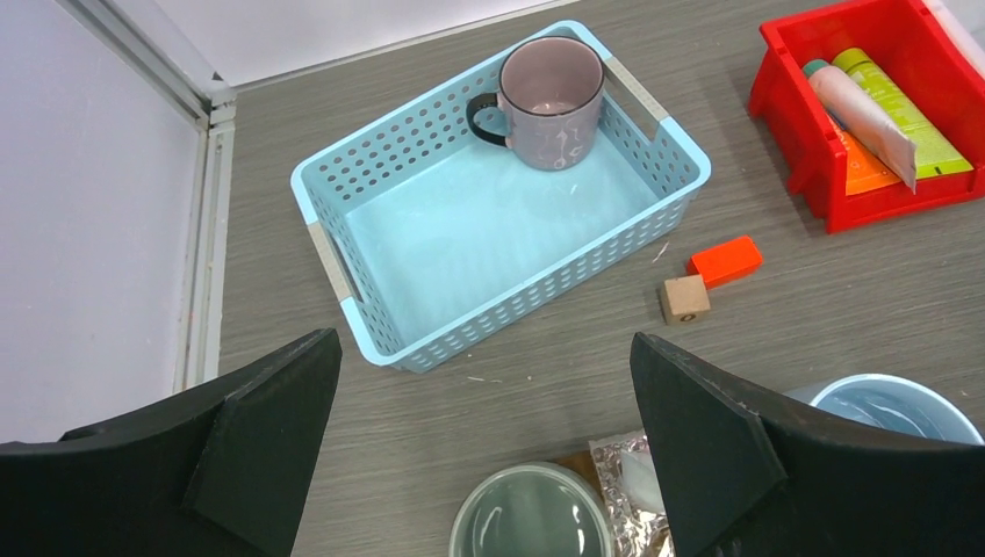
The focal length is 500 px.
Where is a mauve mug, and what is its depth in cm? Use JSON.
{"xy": [548, 98], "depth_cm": 47.9}
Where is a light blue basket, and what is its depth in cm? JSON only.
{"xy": [460, 234], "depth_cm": 48.1}
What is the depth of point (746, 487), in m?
0.083
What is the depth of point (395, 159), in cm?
48.9
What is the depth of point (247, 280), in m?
0.508
